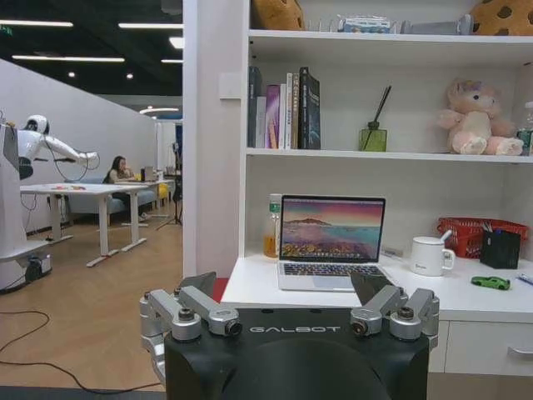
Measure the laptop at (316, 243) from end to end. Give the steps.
True size ≈ 29.4 cm
Endpoints: (280, 242), (379, 245)
Size in the image = √((379 - 280)² + (245 - 242)²) = 99 px
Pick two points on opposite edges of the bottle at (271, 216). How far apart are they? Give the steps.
True size ≈ 20.3 cm
Endpoints: (270, 257), (273, 193)
Size in the image = √((273 - 270)² + (257 - 193)²) = 64 px
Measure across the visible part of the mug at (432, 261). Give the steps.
True size ≈ 10.4 cm
Endpoints: (431, 275), (435, 237)
Size in the image = √((435 - 431)² + (275 - 237)²) = 38 px
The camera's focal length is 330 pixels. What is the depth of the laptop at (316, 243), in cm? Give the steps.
Distance from the camera = focal length · true size / size in the image = 330 · 29.4 / 99 = 98.0 cm
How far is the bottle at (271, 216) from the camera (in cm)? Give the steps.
Distance from the camera = focal length · true size / size in the image = 330 · 20.3 / 64 = 104.7 cm
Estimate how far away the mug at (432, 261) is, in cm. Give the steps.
Distance from the camera = focal length · true size / size in the image = 330 · 10.4 / 38 = 90.3 cm
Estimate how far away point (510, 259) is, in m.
0.987
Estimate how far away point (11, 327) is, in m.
2.034
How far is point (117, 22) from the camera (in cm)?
624.6
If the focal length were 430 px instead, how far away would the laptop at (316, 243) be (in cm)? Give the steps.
Distance from the camera = focal length · true size / size in the image = 430 · 29.4 / 99 = 127.7 cm
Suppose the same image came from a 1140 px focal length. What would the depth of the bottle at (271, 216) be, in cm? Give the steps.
Distance from the camera = focal length · true size / size in the image = 1140 · 20.3 / 64 = 361.6 cm
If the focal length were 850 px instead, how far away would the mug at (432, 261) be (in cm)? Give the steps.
Distance from the camera = focal length · true size / size in the image = 850 · 10.4 / 38 = 232.6 cm
